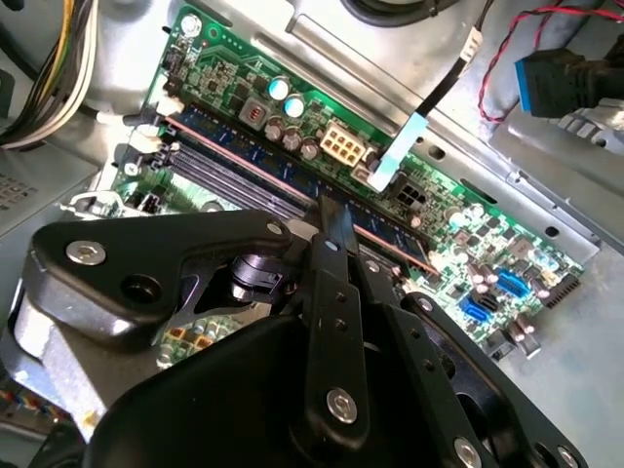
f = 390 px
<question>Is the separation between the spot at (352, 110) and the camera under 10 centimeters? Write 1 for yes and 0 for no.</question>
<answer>0</answer>
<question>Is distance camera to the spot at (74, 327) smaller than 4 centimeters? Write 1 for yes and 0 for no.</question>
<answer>0</answer>
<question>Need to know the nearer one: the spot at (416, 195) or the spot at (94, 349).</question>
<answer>the spot at (94, 349)</answer>
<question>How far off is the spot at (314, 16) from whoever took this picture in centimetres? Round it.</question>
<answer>17 centimeters</answer>
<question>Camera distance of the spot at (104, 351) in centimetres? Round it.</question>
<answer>7 centimeters</answer>
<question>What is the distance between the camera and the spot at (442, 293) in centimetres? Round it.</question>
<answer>22 centimeters</answer>
